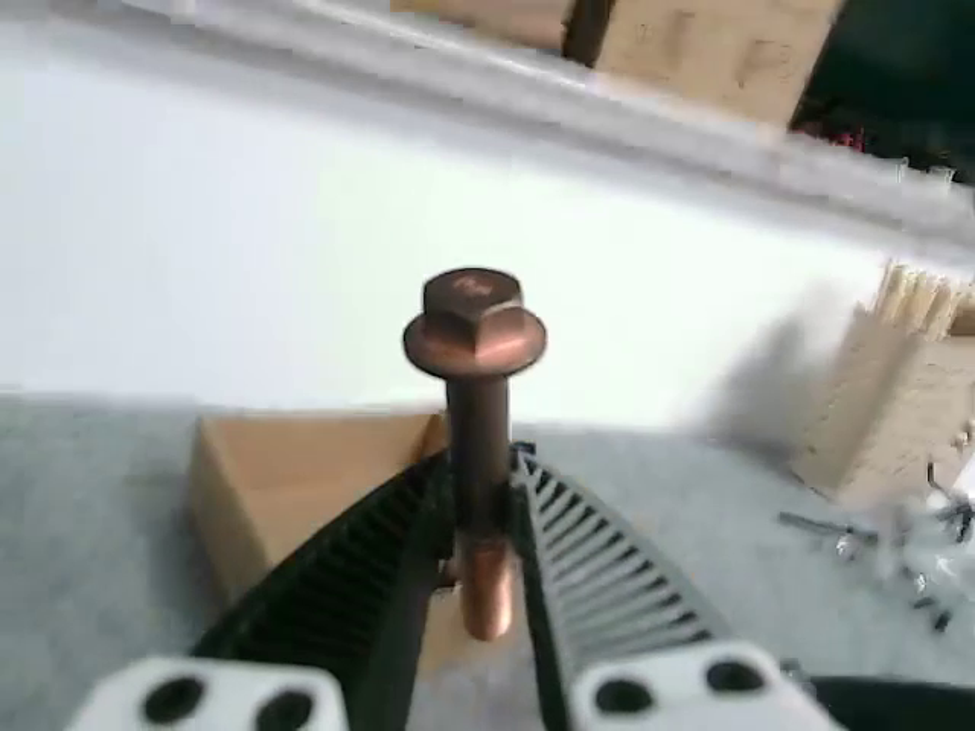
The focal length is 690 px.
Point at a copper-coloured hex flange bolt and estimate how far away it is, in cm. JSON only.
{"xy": [476, 335], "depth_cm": 10.4}
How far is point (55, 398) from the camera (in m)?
0.424
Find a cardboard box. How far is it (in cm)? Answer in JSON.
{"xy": [271, 478], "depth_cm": 37.8}
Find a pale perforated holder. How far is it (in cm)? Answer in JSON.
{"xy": [895, 411], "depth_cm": 52.4}
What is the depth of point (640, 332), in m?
0.568
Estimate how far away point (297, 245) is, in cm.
44.4
